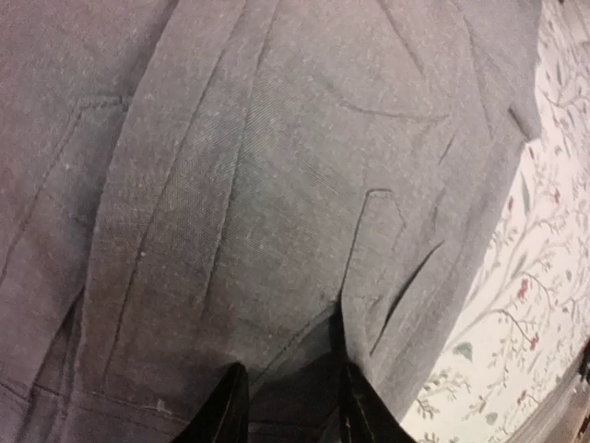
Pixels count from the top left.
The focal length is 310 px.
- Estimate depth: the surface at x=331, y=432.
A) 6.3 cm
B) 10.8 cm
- B
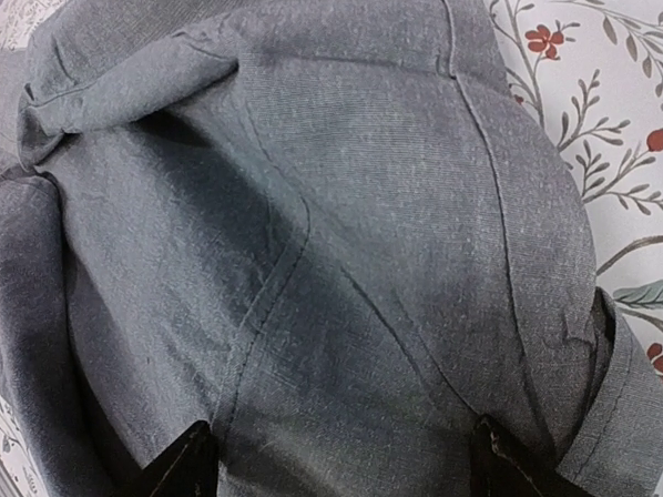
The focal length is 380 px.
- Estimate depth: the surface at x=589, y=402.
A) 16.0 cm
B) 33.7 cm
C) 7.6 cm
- C
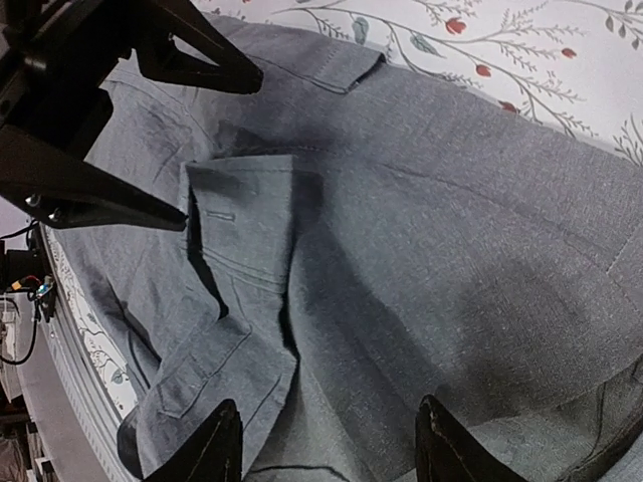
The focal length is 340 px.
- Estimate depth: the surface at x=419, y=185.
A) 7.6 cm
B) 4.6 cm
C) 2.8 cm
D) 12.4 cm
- D
